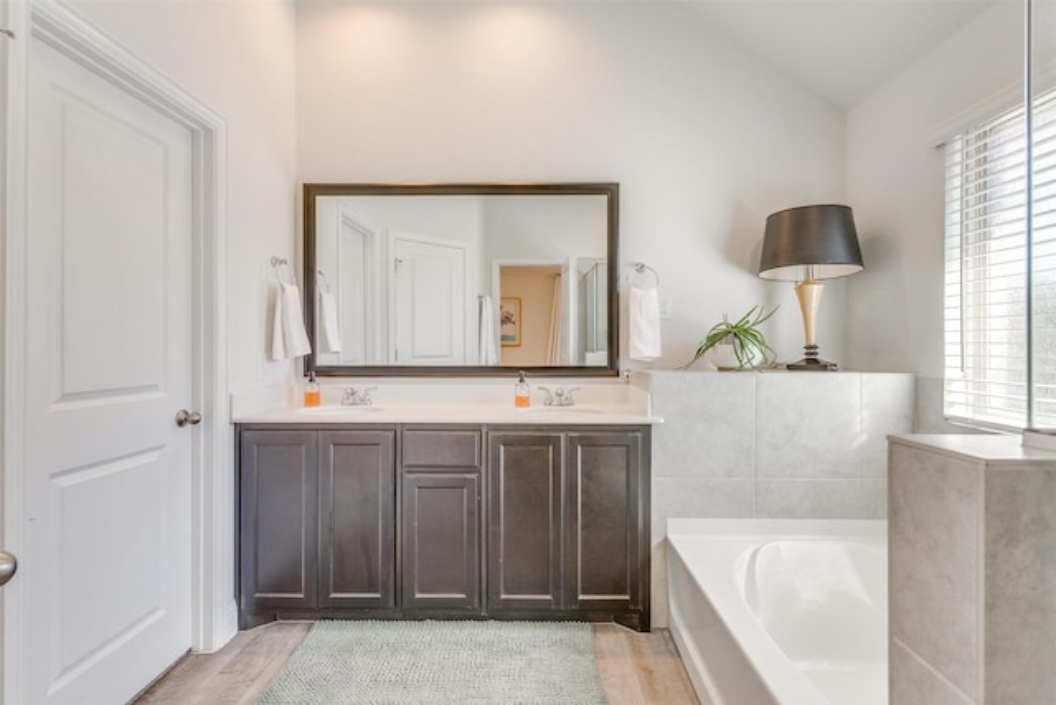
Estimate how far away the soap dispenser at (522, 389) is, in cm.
254.9
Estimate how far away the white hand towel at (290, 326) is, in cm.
241.4
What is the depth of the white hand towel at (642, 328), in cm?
252.7
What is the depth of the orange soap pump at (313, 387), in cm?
259.2
